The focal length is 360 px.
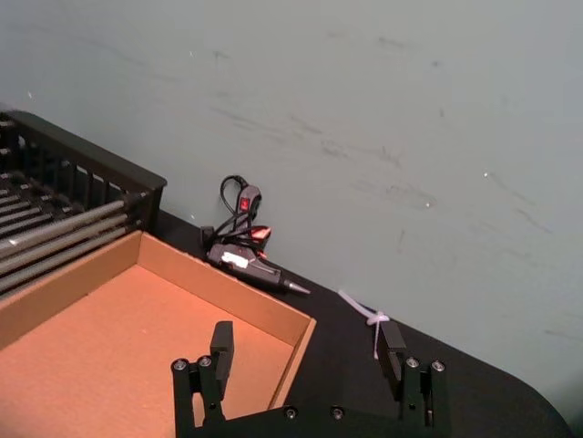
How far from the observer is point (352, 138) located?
38.6 cm

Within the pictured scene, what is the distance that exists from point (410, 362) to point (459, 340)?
32.5cm

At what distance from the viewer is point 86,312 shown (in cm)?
30.5

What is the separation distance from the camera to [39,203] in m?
0.396

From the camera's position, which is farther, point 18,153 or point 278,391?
point 18,153

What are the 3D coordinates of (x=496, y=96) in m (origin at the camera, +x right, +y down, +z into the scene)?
(0.190, -0.120, 0.333)

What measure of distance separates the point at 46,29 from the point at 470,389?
2.233 ft

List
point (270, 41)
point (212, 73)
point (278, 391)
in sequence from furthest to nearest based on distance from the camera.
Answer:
point (212, 73) → point (270, 41) → point (278, 391)

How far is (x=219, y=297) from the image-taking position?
0.359 meters

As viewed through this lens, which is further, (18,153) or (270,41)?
(18,153)

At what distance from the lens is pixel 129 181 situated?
0.361 metres

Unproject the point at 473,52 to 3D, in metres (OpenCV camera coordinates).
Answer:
(0.165, -0.158, 0.326)

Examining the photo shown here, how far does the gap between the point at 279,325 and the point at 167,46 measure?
1.128 feet

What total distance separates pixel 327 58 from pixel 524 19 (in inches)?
6.90

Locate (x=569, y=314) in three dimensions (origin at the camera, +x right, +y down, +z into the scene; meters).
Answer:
(0.297, 0.097, 0.383)

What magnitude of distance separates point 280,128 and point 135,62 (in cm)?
20.6

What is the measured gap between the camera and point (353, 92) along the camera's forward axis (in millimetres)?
369

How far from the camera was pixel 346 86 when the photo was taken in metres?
0.370

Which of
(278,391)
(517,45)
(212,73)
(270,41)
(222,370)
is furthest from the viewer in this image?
(212,73)

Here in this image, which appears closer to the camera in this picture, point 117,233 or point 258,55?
point 117,233

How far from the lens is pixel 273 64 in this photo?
0.386 meters

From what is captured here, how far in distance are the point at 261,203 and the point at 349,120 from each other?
144 mm

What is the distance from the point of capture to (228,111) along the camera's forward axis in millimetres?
420
